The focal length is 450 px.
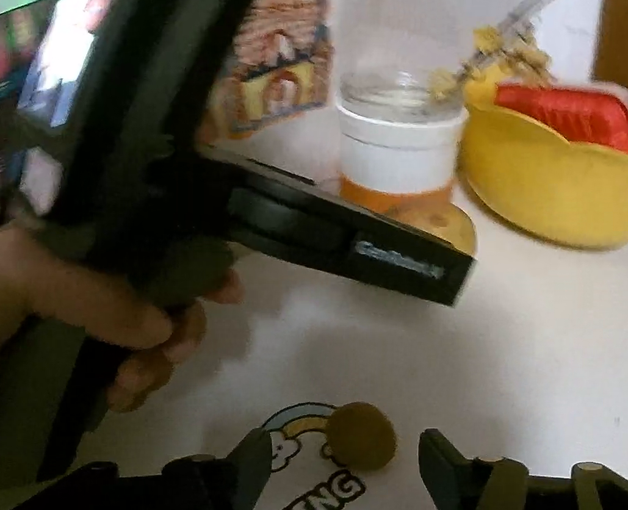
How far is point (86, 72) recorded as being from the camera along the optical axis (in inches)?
3.40

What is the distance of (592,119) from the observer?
0.824 feet

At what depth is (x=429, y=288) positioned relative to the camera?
146 mm

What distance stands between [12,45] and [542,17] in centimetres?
46.6

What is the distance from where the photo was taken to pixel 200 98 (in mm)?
104

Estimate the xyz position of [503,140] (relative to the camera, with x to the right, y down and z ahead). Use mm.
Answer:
(119, -77, 270)

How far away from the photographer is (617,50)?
1.126 feet

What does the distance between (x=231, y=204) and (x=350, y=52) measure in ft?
0.683

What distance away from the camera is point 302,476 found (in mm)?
173

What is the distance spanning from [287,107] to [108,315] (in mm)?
192

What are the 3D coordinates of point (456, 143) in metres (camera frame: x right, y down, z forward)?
(0.088, -0.073, 0.274)

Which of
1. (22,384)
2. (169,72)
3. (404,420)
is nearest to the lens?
(169,72)

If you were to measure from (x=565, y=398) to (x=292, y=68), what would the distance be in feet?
0.792

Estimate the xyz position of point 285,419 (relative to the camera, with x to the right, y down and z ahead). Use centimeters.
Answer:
(-1.4, 7.4, 19.8)

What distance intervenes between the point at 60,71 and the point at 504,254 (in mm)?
286

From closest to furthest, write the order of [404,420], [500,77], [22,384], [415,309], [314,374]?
1. [22,384]
2. [404,420]
3. [314,374]
4. [415,309]
5. [500,77]

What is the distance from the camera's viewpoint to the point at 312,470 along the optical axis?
175 mm

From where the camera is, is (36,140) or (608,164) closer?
(36,140)

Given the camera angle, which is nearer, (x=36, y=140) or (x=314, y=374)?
(x=36, y=140)

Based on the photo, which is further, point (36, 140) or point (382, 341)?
point (382, 341)

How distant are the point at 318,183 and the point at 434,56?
0.145 meters

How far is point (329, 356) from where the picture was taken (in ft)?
0.751

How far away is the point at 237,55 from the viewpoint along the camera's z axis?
0.234m
